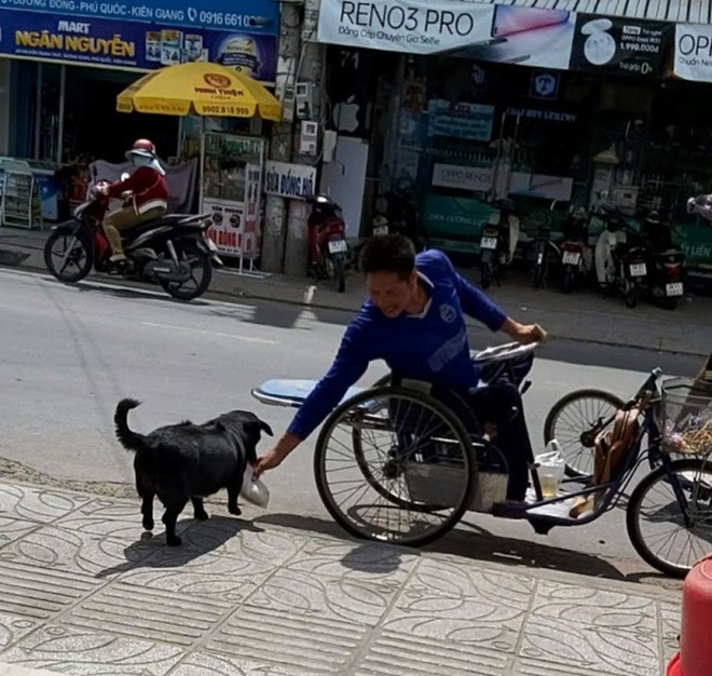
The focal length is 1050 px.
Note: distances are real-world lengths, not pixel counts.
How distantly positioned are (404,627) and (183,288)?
8681 mm

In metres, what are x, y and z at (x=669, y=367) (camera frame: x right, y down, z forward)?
(3.25, 0.31, 10.86)

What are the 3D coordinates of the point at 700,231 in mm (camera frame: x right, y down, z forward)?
(5121, -1579, 15555)

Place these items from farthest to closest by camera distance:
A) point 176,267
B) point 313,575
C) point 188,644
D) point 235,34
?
point 235,34
point 176,267
point 313,575
point 188,644

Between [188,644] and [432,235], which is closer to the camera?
[188,644]

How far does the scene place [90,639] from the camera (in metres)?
3.52

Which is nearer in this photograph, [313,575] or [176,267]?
[313,575]

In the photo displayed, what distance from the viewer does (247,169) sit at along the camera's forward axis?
13.8 m

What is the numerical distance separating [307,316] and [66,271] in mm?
3006

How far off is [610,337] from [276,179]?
4789 millimetres

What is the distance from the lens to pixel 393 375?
16.6ft

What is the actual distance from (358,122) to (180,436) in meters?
11.4

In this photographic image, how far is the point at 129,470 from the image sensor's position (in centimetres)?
589

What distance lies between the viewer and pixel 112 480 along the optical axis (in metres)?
5.71

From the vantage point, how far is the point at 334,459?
5.67 m

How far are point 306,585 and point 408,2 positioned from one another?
10.2 m

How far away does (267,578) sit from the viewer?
417 centimetres

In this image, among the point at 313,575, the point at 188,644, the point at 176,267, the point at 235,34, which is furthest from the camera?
the point at 235,34

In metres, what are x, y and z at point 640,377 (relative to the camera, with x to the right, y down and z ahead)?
(2.69, 0.37, 9.91)

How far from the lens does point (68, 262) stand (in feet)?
40.5

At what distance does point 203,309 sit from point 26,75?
750 centimetres

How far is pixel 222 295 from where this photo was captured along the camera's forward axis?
12703 millimetres

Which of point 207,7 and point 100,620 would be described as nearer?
point 100,620
